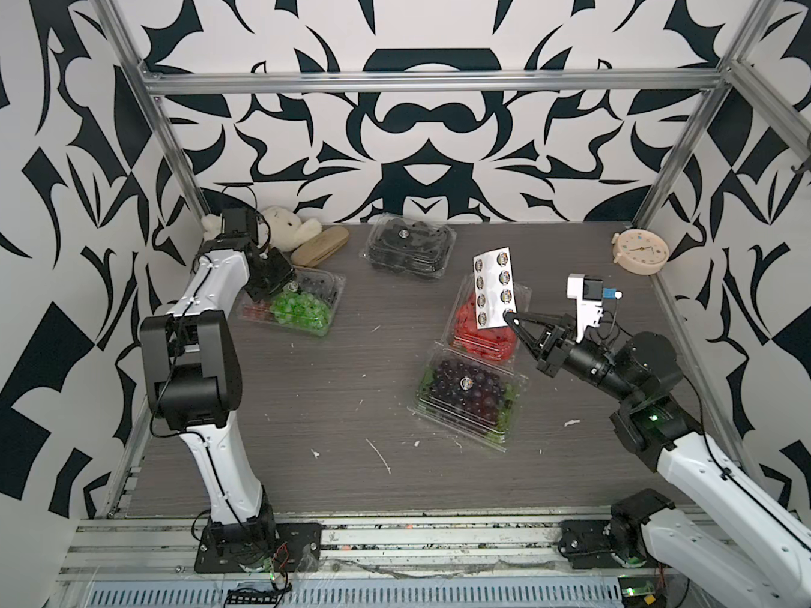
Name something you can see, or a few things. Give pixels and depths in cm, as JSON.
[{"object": "purple grape clamshell box", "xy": [479, 400], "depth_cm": 84.2}, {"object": "empty stacked clamshell boxes", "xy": [398, 240], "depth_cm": 109.0}, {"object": "beige alarm clock", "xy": [636, 251], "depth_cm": 113.9}]
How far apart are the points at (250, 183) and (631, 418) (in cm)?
98.8
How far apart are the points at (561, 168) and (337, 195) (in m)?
0.58
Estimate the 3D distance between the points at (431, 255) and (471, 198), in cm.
25.4
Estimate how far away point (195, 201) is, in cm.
116.8
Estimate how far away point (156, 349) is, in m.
0.52
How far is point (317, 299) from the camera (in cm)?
99.5
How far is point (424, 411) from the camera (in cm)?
84.1
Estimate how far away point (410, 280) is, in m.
1.11
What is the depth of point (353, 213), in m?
1.25
